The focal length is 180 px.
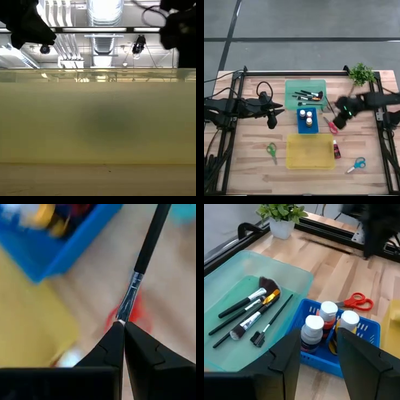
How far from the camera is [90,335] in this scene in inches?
9.64

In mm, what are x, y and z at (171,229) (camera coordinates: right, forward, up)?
(88, 203, 86)

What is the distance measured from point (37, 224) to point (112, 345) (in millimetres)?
164

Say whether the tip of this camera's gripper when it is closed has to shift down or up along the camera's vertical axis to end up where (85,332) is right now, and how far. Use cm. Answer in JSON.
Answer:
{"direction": "down", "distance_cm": 2.4}

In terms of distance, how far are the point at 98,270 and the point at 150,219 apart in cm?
9.1

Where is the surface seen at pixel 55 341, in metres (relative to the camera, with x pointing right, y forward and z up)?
(-0.062, 0.264, -0.058)

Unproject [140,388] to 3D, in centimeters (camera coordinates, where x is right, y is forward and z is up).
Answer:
(1.9, 7.6, -3.8)

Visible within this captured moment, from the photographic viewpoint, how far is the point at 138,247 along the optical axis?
0.217 metres

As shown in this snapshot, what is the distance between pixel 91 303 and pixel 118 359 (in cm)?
18.0

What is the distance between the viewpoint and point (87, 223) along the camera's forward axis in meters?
0.178

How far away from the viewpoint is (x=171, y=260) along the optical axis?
0.205 metres

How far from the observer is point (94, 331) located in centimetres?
24.3

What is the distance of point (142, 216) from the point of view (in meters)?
0.214

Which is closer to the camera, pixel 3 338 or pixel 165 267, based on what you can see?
pixel 165 267

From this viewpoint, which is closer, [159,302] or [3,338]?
[159,302]

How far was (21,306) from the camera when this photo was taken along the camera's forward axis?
0.927ft

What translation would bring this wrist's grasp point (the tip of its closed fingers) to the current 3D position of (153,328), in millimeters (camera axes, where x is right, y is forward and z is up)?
(51, 106, -15)

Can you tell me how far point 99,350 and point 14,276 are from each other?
0.258 meters

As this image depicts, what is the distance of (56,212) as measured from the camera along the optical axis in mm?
190

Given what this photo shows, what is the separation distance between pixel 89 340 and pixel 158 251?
0.147m

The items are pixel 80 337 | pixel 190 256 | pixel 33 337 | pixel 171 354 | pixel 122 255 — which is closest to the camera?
pixel 171 354

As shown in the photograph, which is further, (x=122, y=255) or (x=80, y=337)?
(x=80, y=337)

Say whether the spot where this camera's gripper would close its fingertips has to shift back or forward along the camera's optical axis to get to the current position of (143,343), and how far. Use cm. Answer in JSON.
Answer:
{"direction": "back", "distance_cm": 3.3}

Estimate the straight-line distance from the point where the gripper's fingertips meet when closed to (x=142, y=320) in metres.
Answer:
0.115

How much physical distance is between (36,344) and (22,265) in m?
0.126

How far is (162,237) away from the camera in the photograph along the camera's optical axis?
0.207 meters

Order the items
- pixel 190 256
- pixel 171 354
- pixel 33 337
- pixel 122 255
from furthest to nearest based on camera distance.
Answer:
pixel 33 337 > pixel 122 255 > pixel 190 256 > pixel 171 354
